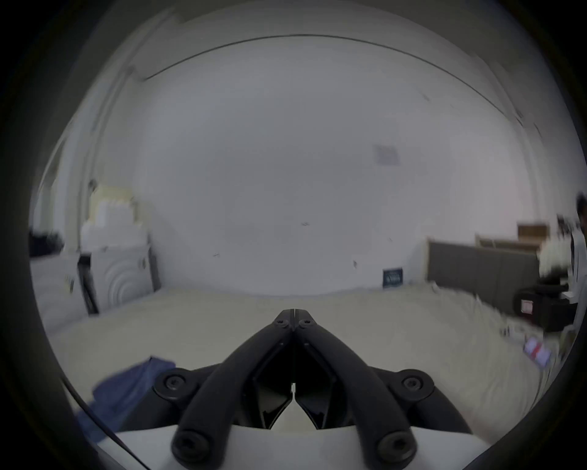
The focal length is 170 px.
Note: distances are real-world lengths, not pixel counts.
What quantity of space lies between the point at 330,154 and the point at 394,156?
526 millimetres

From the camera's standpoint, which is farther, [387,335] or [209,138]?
[209,138]

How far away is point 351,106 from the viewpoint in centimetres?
110.3

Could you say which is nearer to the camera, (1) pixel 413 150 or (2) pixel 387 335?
(2) pixel 387 335

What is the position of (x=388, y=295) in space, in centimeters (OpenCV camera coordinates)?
(64.0, 40.7, 101.7)

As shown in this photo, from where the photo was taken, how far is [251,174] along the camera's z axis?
1138 mm

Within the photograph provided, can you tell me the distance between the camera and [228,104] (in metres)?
1.115

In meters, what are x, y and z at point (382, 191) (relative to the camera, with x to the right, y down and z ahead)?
(0.641, -0.319, 1.123)

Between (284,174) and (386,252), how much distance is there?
2.972 feet

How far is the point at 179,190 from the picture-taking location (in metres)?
1.156

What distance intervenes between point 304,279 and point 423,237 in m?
0.987

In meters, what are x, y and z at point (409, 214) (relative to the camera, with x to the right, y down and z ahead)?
(0.868, -0.162, 1.119)

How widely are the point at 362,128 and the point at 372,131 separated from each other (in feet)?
0.273

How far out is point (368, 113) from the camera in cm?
110.2

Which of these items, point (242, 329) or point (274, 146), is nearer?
point (242, 329)

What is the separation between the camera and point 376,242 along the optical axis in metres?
1.130

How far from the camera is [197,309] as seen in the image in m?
0.775

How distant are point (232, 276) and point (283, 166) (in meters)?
0.847

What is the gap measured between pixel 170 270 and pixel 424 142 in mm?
2434

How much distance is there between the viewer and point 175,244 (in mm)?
1172

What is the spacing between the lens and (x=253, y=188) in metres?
1.141
